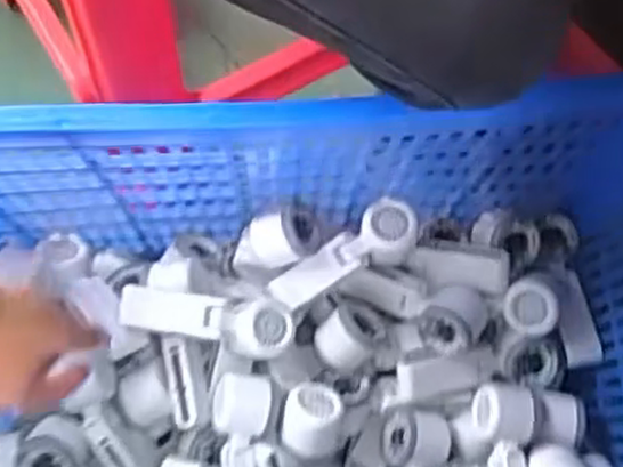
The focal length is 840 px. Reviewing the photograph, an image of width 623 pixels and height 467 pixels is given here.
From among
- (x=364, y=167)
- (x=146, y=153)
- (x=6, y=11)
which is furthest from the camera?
(x=6, y=11)

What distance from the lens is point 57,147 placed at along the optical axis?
0.64 metres

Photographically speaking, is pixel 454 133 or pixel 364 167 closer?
pixel 454 133

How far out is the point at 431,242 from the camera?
889 millimetres

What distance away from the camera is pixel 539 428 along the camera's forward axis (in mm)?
836

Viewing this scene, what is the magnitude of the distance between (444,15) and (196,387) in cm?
49.9

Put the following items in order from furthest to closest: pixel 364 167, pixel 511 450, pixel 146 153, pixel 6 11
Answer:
1. pixel 6 11
2. pixel 511 450
3. pixel 364 167
4. pixel 146 153

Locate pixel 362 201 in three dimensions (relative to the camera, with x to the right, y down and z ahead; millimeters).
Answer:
(52, -32, 860)

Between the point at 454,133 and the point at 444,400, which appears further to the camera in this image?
the point at 444,400

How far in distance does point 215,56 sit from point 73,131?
0.47 metres

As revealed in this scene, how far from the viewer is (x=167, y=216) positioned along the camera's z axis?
0.86 meters

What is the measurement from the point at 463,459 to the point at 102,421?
35.6 cm

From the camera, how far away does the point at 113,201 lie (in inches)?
31.53

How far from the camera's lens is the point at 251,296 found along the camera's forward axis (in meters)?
0.87

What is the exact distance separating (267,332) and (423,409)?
0.18m

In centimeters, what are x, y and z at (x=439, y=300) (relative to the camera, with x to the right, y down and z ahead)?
(12.7, 6.7, 83.6)

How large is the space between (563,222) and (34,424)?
1.922 feet

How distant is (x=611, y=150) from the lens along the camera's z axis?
742 mm

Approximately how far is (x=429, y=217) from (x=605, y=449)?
0.991 feet

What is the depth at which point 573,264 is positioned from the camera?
919 millimetres

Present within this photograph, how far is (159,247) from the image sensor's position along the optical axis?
0.96 meters

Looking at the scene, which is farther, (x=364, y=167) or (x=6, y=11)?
(x=6, y=11)

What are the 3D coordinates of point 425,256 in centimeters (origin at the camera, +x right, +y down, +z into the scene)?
(11.9, 2.4, 88.3)
